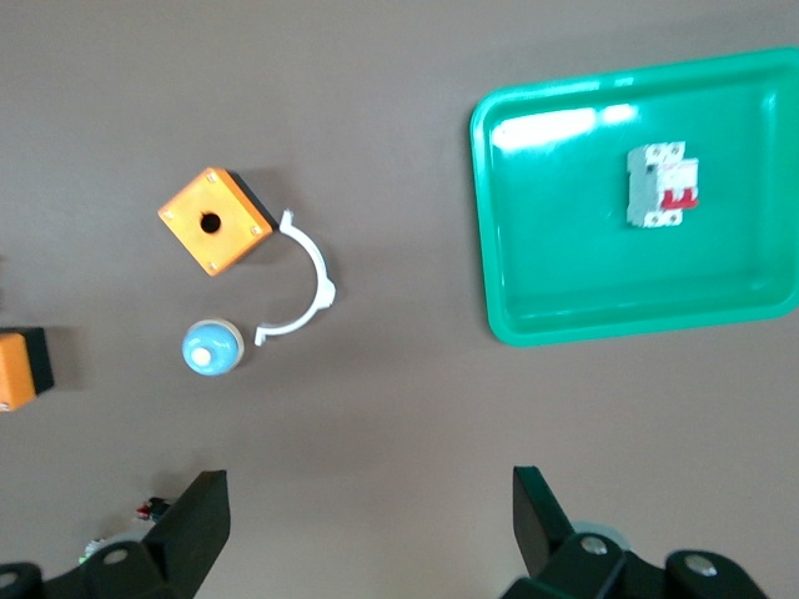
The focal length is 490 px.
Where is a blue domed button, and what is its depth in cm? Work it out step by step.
Position in the image: (212, 343)
Endpoints: (182, 348), (242, 348)
Apparent size = 242 - 182 = 60 px
Real size: about 6.2 cm
Depth = focal length * real size / apparent size = 490 * 6.2 / 60 = 50.6 cm
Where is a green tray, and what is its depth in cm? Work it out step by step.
Position in the image: (572, 273)
Endpoints: (630, 71), (660, 329)
Apparent size = sqrt((660 - 630)^2 + (329 - 71)^2) = 260 px
Real size: about 26.3 cm
Depth = focal length * real size / apparent size = 490 * 26.3 / 260 = 49.6 cm
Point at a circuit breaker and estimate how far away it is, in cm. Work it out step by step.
Position in the image: (664, 177)
Endpoints: (662, 144), (662, 226)
Apparent size = 226 - 144 = 82 px
Real size: about 7.8 cm
Depth = focal length * real size / apparent size = 490 * 7.8 / 82 = 46.6 cm
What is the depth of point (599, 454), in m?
0.579
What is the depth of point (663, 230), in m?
0.516
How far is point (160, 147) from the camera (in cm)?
51.2
